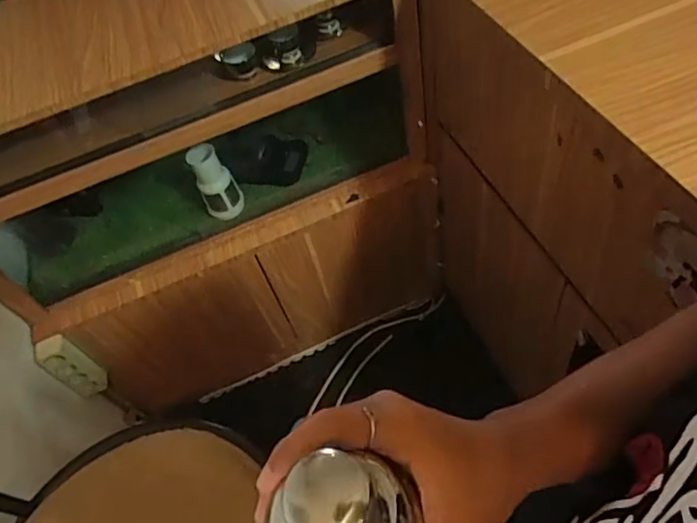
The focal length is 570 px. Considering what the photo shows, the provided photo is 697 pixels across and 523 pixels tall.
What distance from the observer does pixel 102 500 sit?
2.219 feet

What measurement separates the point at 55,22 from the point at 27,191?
0.30 m

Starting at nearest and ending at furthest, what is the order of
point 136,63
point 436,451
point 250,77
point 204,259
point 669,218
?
point 436,451 < point 669,218 < point 136,63 < point 250,77 < point 204,259

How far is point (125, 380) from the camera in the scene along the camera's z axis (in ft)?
4.46

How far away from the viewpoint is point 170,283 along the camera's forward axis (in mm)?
1195

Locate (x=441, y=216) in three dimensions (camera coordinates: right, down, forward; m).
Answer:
(0.216, -0.109, 1.337)

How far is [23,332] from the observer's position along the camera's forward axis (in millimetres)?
1154

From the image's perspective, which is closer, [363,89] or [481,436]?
[481,436]

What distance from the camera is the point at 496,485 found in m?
0.32

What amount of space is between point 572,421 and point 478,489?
0.07 meters

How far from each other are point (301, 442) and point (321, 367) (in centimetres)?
134.5

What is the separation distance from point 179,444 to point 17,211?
0.58 metres

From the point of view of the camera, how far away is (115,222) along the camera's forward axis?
1.32m

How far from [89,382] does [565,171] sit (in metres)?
1.08

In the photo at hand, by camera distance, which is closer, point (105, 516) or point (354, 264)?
point (105, 516)

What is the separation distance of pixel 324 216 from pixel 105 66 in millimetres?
526

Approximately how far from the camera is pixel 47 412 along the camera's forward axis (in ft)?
3.72

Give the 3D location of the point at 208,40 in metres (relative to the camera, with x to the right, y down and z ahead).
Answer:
(-0.225, -0.354, 0.888)

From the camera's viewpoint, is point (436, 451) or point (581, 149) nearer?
point (436, 451)

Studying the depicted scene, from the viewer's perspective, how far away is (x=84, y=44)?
904 mm

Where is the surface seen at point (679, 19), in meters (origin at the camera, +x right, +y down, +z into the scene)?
(0.407, -0.299, 0.688)

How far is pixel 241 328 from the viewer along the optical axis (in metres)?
1.41

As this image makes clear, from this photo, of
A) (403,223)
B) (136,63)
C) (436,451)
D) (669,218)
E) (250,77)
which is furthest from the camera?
(403,223)
